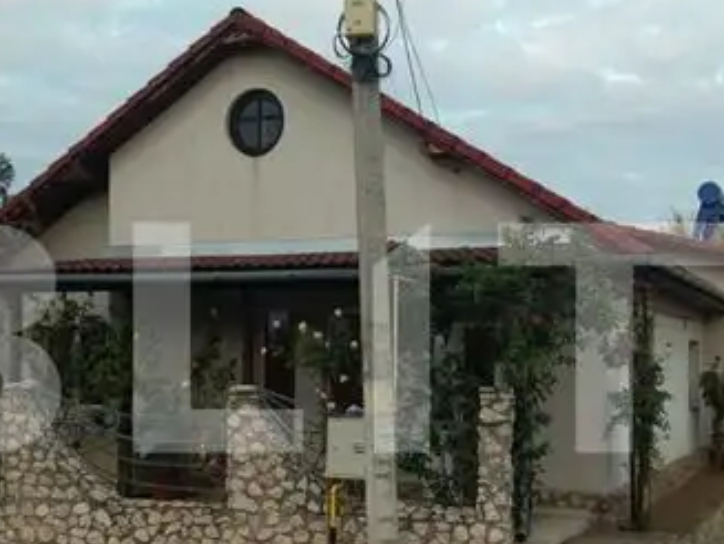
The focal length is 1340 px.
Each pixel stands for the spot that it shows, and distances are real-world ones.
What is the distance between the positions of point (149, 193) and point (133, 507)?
6.45 metres

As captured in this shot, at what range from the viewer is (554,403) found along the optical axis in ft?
50.7

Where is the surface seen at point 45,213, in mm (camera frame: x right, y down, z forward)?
(-4438, -816, 19056)

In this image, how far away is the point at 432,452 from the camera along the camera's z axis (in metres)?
12.3

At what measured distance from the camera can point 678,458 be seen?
63.9 ft

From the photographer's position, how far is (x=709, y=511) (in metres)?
16.3

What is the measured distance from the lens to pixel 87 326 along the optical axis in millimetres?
15760

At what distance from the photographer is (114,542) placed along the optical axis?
12921mm

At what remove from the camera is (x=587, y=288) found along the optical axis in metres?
12.5

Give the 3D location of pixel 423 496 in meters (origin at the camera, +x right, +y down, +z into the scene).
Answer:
(0.58, 2.09, 12.42)

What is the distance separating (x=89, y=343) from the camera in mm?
15521

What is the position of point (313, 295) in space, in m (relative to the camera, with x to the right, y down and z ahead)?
(-0.60, 0.29, 16.53)

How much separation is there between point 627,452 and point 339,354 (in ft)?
13.0

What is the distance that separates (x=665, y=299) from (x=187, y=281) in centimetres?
629

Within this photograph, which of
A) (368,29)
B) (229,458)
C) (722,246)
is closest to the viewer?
(368,29)

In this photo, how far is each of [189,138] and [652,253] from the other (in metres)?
6.84

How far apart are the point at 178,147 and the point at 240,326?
2909 millimetres

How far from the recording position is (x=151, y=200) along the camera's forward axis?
18.3 meters

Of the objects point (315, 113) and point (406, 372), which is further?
point (315, 113)

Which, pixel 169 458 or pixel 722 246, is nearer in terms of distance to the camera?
pixel 169 458

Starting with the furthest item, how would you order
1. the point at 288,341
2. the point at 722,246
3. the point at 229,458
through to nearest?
the point at 722,246, the point at 288,341, the point at 229,458

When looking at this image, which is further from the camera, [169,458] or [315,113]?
[315,113]

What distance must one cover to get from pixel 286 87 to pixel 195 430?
5.45 m
